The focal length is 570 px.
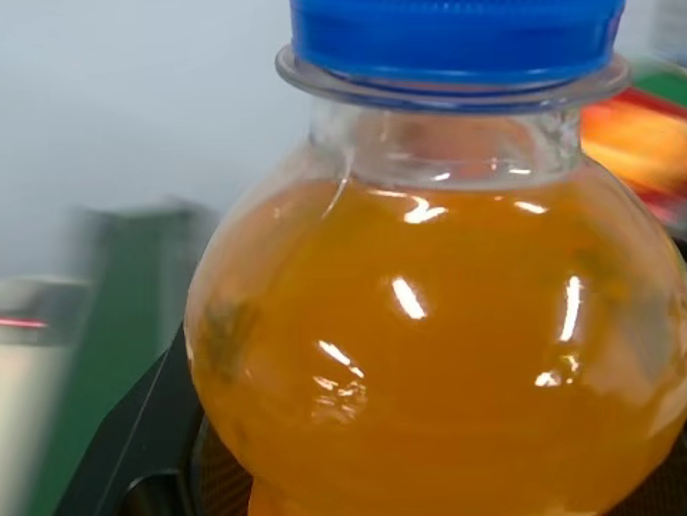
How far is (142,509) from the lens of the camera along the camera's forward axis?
61 mm

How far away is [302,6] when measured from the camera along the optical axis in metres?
0.060

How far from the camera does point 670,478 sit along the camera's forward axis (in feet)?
0.211

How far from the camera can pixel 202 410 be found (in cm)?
6.7

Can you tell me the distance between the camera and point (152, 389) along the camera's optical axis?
0.236 ft

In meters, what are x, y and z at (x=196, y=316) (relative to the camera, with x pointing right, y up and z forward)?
(-0.018, -0.007, 0.069)

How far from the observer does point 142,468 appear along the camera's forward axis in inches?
2.43

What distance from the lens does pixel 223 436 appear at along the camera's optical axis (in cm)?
6.5

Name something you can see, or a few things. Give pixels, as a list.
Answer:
- conveyor (134, 320)

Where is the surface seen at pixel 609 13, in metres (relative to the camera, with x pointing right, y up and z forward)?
(0.027, 0.025, 0.057)

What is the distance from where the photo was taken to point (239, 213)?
0.071 m

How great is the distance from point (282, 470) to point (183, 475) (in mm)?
10
